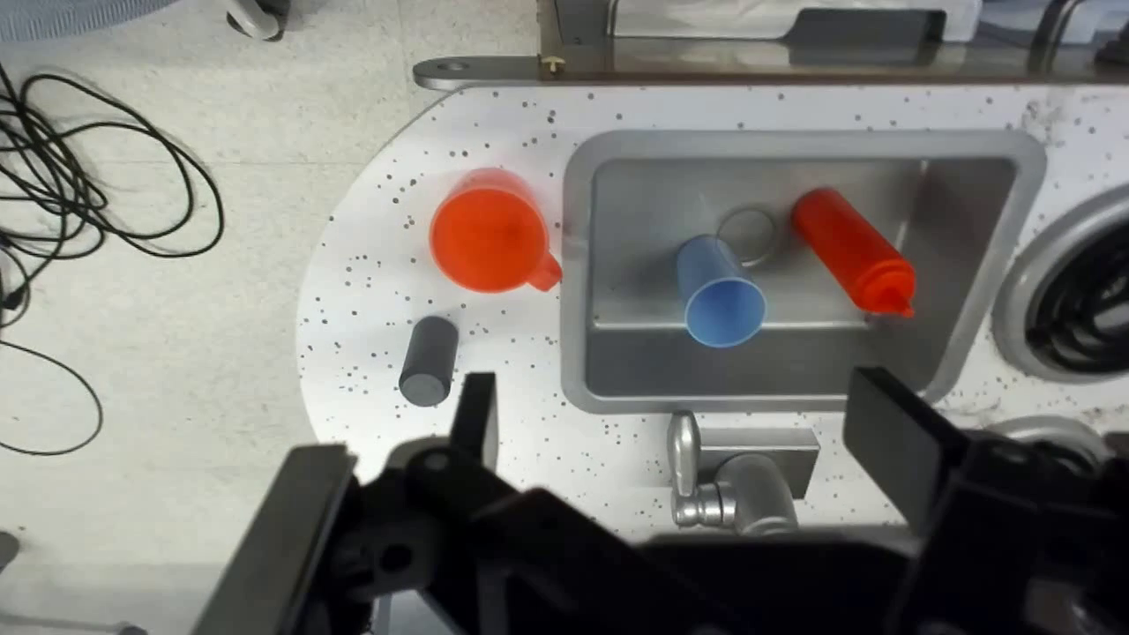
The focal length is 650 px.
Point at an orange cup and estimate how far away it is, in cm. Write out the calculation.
Position in the image: (488, 235)
Opposite edges: (432, 257), (542, 219)
Span in the image = √((542 − 432)² + (257 − 219)²) = 116 px
True span ≈ 5.6 cm
Depth = focal length × true span ÷ span in the image = 650 × 5.6 ÷ 116 = 31.4 cm
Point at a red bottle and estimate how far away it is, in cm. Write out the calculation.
Position in the image: (856, 252)
Opposite edges: (834, 277), (879, 232)
Span in the image = √((879 − 834)² + (277 − 232)²) = 64 px
True span ≈ 3.7 cm
Depth = focal length × true span ÷ span in the image = 650 × 3.7 ÷ 64 = 37.6 cm
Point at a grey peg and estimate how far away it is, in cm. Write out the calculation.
Position in the image: (429, 362)
Opposite edges: (405, 355), (453, 367)
Span in the image = √((453 − 405)² + (367 − 355)²) = 49 px
True span ≈ 2.6 cm
Depth = focal length × true span ÷ span in the image = 650 × 2.6 ÷ 49 = 34.5 cm
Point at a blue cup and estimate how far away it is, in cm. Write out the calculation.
Position in the image: (724, 304)
Opposite edges: (680, 298), (754, 283)
Span in the image = √((754 − 680)² + (298 − 283)²) = 76 px
True span ≈ 4.4 cm
Depth = focal length × true span ÷ span in the image = 650 × 4.4 ÷ 76 = 37.6 cm
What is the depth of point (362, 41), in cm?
82.3
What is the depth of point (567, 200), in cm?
34.1
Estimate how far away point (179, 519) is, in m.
1.287
